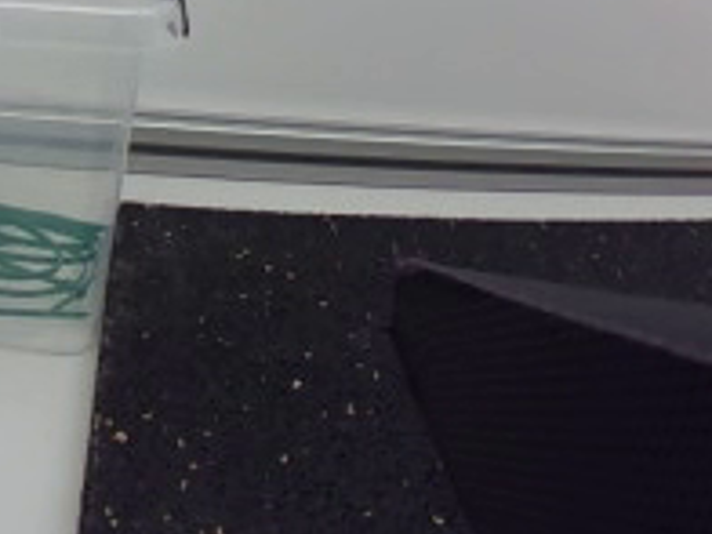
Of the spot at (296, 241) and the spot at (474, 49), is the latter farther from the camera?
[A] Yes
[B] No
[A]
Of the spot at (383, 488) and the spot at (390, 252), is the latter farther from the camera?
[A] No
[B] Yes
[B]
Of the spot at (41, 448) and the spot at (495, 52), is the latter farther from the camera?
[A] No
[B] Yes
[B]
Need depth of the spot at (375, 143) from the camera.
[A] 133 cm
[B] 64 cm
[B]
